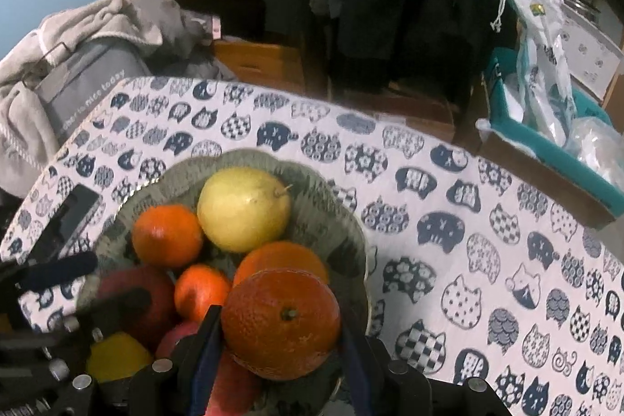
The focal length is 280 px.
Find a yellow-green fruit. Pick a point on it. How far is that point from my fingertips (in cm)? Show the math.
Where the fingertips would meet: pixel (281, 321), depth ≈ 12.9 cm
Yellow-green fruit: pixel (245, 207), depth ≈ 19.0 cm
Forward = object depth - fingertip depth = 19.0 - 12.9 = 6.1 cm
Right of the fingertips ≈ -2.5 cm
Down from the fingertips ≈ -6.2 cm
Total distance = √(forward² + right² + down²) = √(6.1² + (-2.5)² + (-6.2)²) = 9.0 cm
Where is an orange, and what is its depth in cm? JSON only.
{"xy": [280, 319], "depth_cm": 9.1}
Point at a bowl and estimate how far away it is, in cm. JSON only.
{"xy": [322, 226], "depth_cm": 23.6}
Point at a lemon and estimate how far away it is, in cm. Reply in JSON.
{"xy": [119, 356], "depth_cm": 13.8}
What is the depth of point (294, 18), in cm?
42.5
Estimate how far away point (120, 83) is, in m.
0.40
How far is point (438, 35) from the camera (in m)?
0.34
